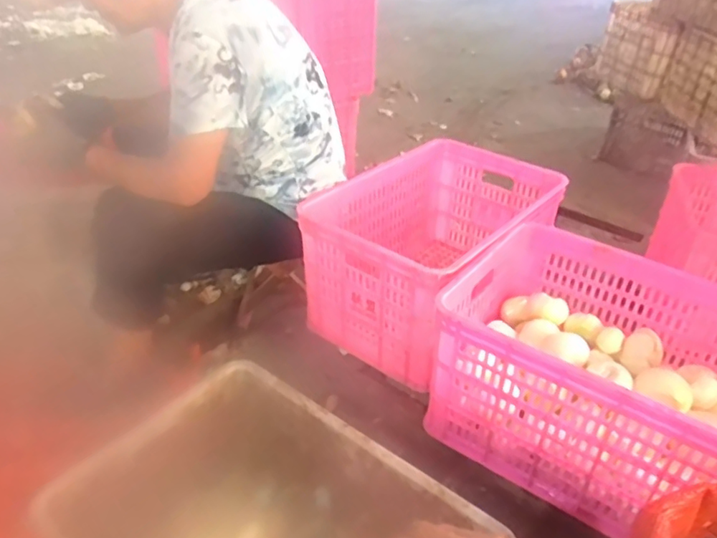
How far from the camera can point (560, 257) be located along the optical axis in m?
1.008

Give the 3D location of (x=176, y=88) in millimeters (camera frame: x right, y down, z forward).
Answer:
(-295, -293, 949)

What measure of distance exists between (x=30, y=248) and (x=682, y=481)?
1.294 metres

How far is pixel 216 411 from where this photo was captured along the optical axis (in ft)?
2.965

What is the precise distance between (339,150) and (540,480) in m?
0.722

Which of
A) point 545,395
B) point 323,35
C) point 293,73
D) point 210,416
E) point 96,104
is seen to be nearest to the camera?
point 545,395

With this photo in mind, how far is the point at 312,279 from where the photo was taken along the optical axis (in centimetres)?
112.7

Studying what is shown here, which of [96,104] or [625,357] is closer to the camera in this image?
[625,357]

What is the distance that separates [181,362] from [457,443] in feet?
1.763

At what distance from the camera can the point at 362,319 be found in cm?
107.8

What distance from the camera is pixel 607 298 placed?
0.992m

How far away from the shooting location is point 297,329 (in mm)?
1288

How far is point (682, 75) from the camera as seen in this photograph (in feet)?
5.488

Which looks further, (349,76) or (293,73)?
(349,76)

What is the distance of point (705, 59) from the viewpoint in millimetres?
1628

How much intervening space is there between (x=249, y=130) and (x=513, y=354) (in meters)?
0.604

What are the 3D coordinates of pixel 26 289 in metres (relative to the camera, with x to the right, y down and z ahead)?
(-0.696, 0.044, 1.223)

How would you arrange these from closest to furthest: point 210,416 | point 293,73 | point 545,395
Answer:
point 545,395 < point 210,416 < point 293,73

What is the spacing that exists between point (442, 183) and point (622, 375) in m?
0.677

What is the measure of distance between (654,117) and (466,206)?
3.110 ft

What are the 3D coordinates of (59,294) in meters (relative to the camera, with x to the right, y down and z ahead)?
(-0.627, 0.055, 1.216)

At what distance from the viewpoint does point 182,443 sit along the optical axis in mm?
889

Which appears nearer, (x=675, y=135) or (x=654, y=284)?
(x=654, y=284)
